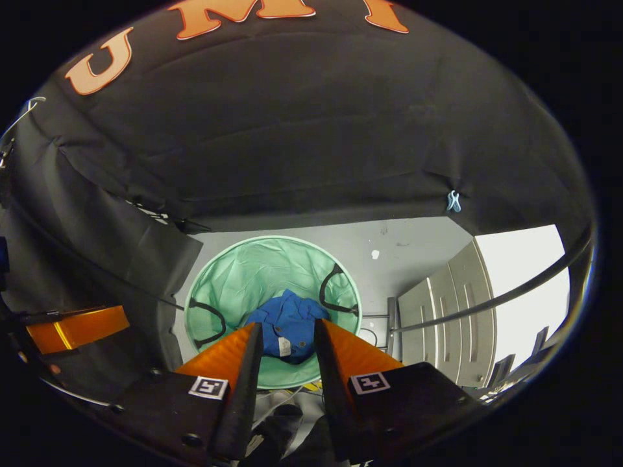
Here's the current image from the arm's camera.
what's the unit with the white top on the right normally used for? storing things in drawers
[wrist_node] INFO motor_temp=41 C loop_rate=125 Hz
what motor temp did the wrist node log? The wrist node logged a motor temperature of 41 C.
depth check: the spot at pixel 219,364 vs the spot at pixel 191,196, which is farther The spot at pixel 191,196 lies farther out.
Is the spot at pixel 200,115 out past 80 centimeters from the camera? No
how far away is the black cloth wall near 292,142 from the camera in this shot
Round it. About 63 centimeters.
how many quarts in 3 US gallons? 12 quarts
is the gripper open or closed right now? The gripper is open.
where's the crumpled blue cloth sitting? in the round green fabric bin
